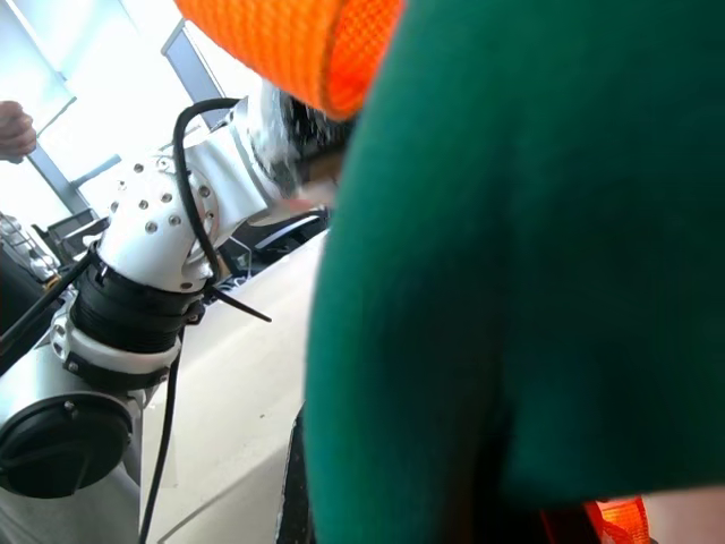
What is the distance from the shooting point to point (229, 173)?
22.9cm

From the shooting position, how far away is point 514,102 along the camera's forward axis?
55mm

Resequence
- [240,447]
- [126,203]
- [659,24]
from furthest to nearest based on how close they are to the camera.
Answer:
[240,447] → [126,203] → [659,24]

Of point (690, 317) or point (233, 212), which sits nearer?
point (690, 317)

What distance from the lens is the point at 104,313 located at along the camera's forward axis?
0.23 metres

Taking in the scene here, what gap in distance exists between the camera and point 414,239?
0.06 m

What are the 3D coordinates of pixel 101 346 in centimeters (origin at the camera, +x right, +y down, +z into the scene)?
(-13.4, 3.9, 23.3)

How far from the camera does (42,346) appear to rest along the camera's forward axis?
0.25 metres

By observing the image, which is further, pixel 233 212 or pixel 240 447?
pixel 240 447

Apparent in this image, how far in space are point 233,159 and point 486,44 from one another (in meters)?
0.19

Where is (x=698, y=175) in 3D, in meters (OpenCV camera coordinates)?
(0.041, -0.012, 0.052)

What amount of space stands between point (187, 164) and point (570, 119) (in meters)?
0.21

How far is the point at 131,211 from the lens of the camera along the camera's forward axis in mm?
222

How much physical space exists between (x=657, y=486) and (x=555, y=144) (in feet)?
0.17

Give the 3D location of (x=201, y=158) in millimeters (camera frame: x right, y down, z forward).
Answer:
(-80, -59, 230)

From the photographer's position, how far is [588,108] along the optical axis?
2.11 inches

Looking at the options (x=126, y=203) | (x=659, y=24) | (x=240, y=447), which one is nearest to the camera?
(x=659, y=24)

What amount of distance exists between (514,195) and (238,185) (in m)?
0.19

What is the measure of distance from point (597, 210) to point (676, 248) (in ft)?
0.04

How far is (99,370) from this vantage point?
0.773ft

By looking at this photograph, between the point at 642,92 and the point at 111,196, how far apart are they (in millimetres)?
237

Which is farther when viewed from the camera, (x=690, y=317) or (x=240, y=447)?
(x=240, y=447)

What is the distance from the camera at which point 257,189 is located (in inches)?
8.93
